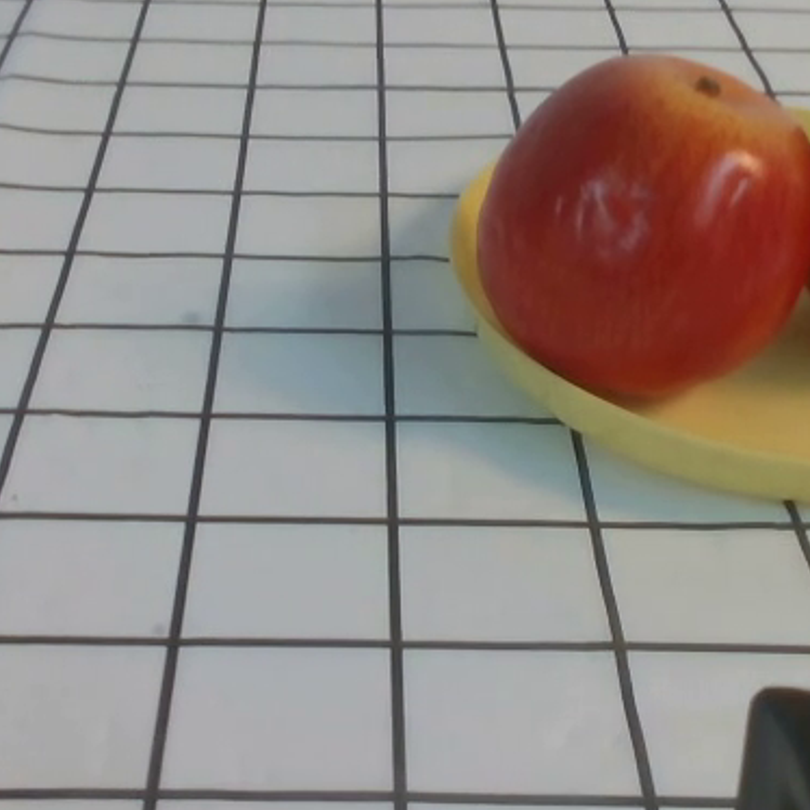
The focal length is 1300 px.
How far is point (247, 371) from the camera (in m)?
0.359
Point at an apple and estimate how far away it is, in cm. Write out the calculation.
Pixel: (648, 221)
Edges: (568, 380), (730, 76)
Size in pixels = sqrt((730 - 568)**2 + (380 - 76)**2) = 344 px
Real size ~ 8.0 cm
Depth = focal length * real size / size in pixels = 1300 * 8.0 / 344 = 30.2 cm
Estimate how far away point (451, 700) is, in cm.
27.3
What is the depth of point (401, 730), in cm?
26.8
